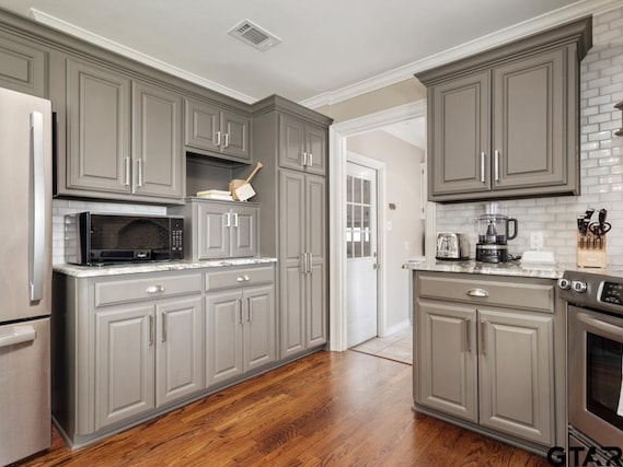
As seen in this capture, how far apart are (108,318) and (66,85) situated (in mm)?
1422

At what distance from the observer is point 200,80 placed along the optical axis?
3151mm

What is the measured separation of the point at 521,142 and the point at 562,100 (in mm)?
284

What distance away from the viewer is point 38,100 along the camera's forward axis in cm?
178

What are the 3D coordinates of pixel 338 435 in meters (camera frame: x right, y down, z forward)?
(0.16, 1.17, 2.04)

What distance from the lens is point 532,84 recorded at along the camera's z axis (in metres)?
2.09

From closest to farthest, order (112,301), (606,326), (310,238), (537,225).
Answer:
(606,326)
(112,301)
(537,225)
(310,238)

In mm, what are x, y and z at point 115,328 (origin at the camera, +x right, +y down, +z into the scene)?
(-1127, 548, 2002)

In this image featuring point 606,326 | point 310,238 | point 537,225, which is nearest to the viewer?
point 606,326

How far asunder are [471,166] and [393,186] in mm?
2141

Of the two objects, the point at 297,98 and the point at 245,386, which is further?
the point at 297,98

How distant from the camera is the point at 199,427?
212 centimetres

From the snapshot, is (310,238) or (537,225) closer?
(537,225)

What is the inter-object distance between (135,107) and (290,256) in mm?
1661

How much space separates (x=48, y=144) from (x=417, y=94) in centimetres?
261

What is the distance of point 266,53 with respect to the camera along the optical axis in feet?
8.95

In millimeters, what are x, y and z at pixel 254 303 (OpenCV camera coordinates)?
(-459, 564, 2822)

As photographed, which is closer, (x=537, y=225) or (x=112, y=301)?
(x=112, y=301)

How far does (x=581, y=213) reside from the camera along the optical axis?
7.16 ft

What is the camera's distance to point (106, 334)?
1965mm

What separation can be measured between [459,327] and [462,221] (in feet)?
3.04

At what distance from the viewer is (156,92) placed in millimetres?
2514

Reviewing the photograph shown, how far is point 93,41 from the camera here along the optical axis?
2.45m
